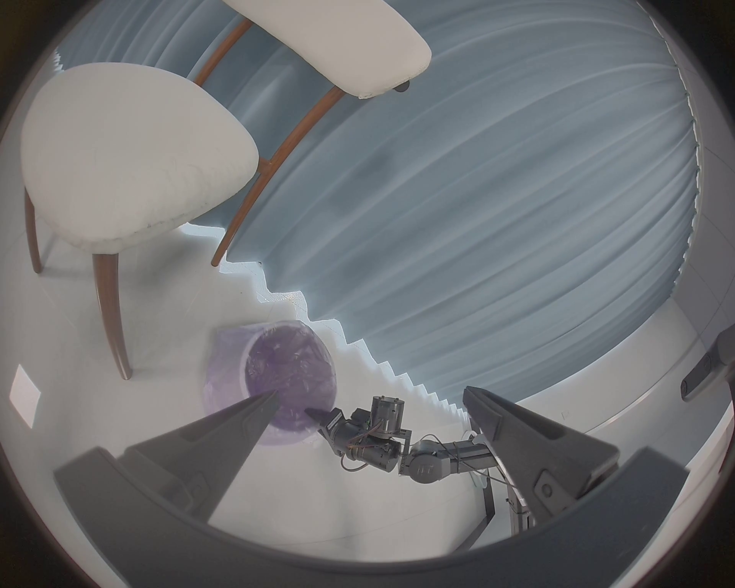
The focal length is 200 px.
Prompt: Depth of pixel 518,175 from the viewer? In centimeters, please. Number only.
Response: 39.8

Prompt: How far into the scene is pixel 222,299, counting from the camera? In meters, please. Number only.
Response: 0.536

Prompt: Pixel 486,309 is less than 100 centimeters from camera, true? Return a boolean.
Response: True

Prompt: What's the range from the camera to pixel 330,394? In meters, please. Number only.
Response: 0.480

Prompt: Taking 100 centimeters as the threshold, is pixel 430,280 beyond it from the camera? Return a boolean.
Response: False

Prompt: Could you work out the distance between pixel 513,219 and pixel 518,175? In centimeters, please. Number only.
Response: 15.3

